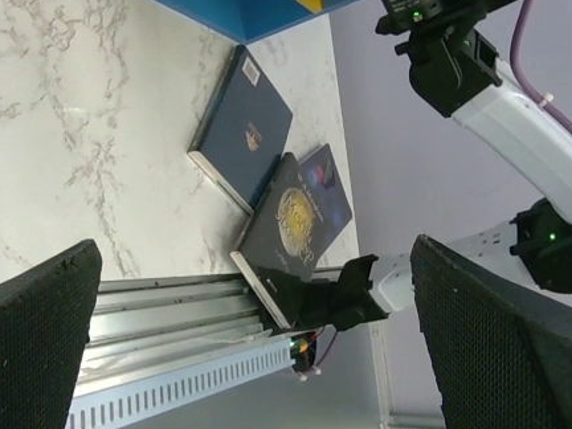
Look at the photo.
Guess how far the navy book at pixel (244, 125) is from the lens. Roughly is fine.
723 mm
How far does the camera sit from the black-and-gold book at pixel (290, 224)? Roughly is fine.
753 mm
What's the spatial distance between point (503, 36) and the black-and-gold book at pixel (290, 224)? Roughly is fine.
538 mm
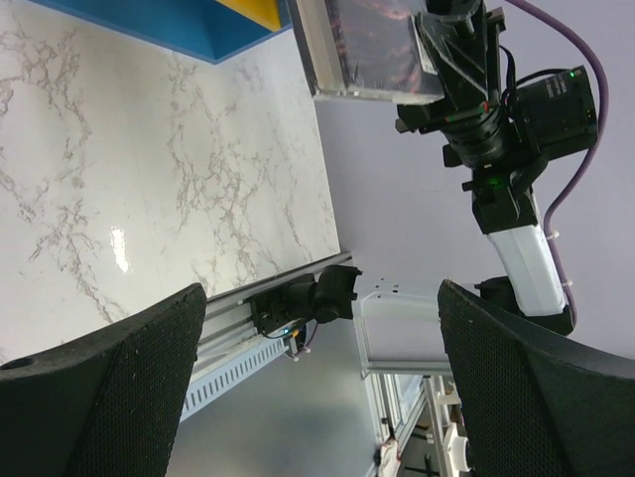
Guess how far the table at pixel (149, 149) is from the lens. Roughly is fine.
510 mm
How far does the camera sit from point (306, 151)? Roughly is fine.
863 mm
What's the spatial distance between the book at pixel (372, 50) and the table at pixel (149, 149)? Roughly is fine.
407 mm
